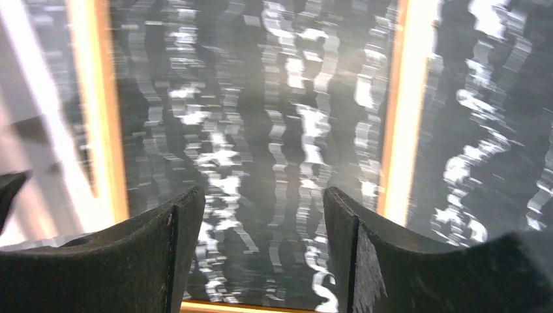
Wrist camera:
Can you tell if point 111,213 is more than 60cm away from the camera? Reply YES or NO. NO
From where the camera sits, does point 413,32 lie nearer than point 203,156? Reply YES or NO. YES
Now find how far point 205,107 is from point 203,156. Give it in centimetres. around 5.5cm
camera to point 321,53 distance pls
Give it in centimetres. around 27.8cm
